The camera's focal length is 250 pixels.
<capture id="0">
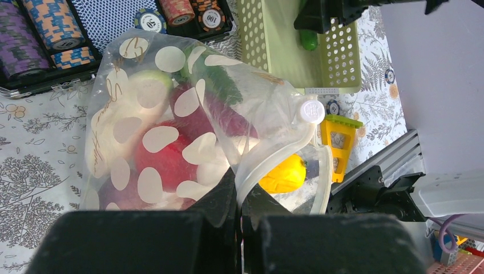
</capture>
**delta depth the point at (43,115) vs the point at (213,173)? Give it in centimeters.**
approx. 11.2 cm

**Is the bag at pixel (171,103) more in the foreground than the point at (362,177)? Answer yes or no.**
yes

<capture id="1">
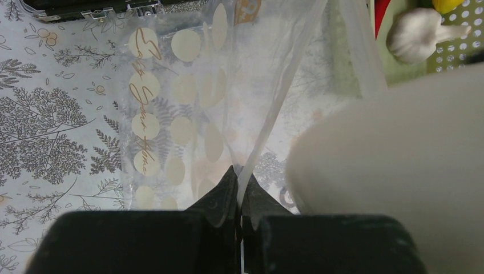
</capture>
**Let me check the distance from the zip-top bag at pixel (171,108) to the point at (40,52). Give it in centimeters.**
approx. 14.0 cm

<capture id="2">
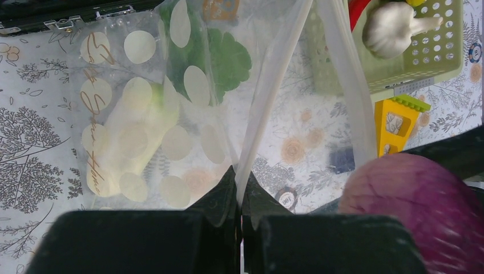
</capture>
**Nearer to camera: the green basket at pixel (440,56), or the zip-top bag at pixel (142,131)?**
the zip-top bag

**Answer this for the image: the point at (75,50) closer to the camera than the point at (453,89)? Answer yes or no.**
yes

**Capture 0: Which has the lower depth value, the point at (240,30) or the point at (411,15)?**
the point at (240,30)

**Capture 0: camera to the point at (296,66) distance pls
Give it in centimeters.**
approx. 47.3 cm

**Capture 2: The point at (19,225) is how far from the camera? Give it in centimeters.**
approx. 24.7 cm

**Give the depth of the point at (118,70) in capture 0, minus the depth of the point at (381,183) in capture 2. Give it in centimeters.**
15.8 cm

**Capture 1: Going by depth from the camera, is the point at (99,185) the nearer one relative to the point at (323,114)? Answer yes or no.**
yes

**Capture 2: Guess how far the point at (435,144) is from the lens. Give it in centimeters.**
approx. 11.3 cm

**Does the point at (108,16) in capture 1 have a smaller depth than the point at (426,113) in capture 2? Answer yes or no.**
yes

